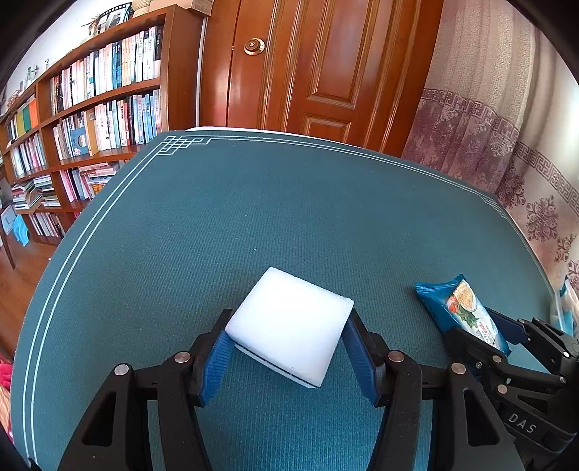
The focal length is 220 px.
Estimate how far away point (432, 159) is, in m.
0.53
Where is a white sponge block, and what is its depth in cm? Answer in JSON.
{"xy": [288, 324], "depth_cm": 10.0}
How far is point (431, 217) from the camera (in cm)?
24.1
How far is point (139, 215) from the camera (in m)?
0.17
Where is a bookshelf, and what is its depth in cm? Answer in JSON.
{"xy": [176, 84], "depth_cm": 47.7}
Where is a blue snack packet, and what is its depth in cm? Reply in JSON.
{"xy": [453, 304], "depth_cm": 13.0}
